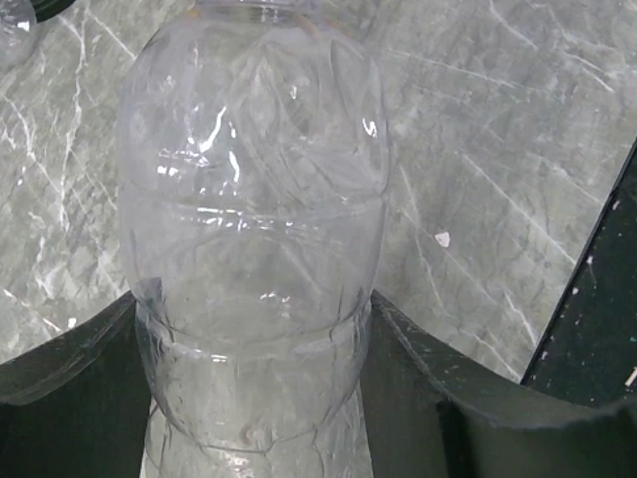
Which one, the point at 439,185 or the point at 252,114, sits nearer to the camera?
the point at 252,114

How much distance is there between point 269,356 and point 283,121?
0.139 ft

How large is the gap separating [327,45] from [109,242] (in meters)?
0.290

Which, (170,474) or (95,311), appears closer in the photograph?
(170,474)

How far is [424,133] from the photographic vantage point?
34.2cm

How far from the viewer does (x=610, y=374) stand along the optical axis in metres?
0.282

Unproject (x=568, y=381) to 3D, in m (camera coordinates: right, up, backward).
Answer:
(0.134, -0.076, -0.284)

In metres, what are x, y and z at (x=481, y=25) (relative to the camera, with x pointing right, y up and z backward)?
(0.113, 0.149, -0.363)

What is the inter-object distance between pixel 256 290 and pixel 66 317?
0.948ft

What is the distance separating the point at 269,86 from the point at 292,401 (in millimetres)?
59

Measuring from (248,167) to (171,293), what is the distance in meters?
0.027

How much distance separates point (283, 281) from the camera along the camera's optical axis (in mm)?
90

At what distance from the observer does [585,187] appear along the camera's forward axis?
0.318 metres

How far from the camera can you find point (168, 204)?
9.0 cm

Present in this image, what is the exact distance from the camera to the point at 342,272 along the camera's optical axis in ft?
0.316

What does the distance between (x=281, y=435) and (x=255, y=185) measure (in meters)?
0.049

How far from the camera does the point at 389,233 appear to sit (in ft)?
1.058

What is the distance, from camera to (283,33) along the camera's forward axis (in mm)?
91

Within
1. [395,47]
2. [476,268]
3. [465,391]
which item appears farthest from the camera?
[395,47]

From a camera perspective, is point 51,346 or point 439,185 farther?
point 439,185

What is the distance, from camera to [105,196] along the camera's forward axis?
0.355m

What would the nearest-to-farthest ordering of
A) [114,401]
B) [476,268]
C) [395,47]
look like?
[114,401]
[476,268]
[395,47]

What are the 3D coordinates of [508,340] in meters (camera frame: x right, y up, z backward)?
(0.106, -0.057, -0.295)
